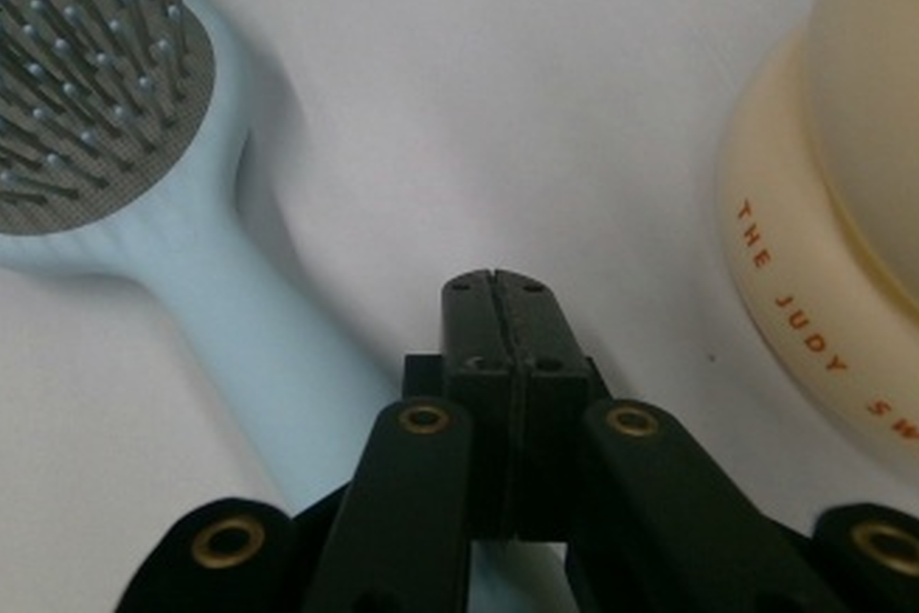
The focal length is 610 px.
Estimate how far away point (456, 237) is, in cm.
13.1
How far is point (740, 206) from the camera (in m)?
0.108
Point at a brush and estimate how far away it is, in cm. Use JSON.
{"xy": [43, 85], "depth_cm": 11.5}
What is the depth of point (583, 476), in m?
0.069
